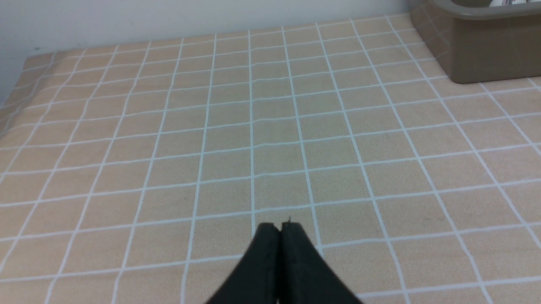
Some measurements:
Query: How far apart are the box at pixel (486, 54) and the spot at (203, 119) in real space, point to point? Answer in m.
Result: About 0.288 m
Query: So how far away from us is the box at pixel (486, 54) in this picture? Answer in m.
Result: About 0.370 m
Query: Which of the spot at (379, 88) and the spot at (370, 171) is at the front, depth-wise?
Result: The spot at (370, 171)
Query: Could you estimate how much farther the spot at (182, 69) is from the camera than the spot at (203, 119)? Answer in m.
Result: About 0.085 m
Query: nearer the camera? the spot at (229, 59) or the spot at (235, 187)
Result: The spot at (235, 187)
